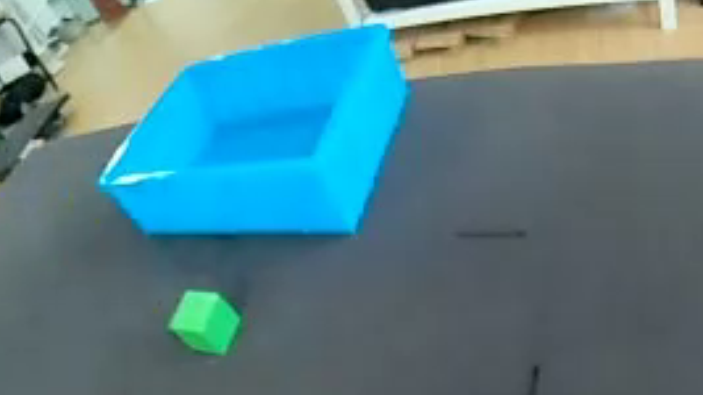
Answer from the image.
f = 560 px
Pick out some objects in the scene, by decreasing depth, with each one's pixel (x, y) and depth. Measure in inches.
1. blue plastic bin: [280, 138]; 19.9 in
2. green cube: [204, 322]; 13.8 in

